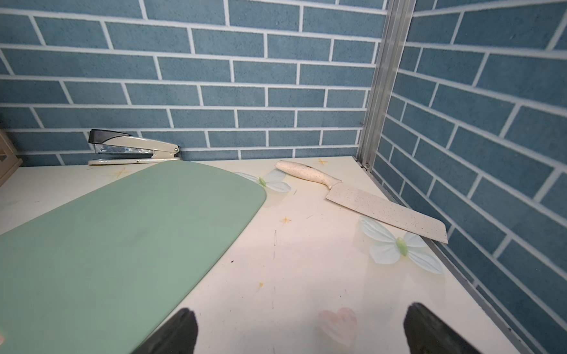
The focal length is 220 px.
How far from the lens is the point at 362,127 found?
50.1 cm

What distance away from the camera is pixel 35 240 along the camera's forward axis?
0.886 feet

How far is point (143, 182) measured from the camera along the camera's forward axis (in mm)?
388

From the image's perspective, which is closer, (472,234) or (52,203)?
(472,234)

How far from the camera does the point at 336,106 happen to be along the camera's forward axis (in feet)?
1.55

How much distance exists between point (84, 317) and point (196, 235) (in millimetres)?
120

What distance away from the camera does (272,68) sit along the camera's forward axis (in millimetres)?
420

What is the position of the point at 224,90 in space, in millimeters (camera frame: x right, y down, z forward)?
(-111, -153, 426)

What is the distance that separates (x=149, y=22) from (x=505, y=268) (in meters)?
0.60

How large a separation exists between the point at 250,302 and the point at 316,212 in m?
0.16

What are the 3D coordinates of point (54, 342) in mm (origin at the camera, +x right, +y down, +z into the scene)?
(-191, 129, 183)

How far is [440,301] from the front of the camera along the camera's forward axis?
0.22 m

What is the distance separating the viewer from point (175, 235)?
285mm

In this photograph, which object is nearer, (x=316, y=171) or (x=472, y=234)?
(x=472, y=234)

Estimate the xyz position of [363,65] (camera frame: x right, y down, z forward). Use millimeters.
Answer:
(163, -210, 443)

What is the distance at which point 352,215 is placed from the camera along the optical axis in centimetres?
33.5

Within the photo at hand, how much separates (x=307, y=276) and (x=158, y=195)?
0.27 m

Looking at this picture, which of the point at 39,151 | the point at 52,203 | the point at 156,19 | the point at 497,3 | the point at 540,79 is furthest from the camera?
the point at 39,151

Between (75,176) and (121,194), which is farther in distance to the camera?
(75,176)

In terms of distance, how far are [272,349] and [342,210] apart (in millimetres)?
211

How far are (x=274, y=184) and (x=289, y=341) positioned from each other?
0.24m

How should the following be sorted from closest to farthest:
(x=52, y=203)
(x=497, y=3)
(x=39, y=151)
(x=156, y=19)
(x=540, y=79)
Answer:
(x=540, y=79)
(x=497, y=3)
(x=52, y=203)
(x=156, y=19)
(x=39, y=151)

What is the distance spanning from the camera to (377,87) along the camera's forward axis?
17.77 inches
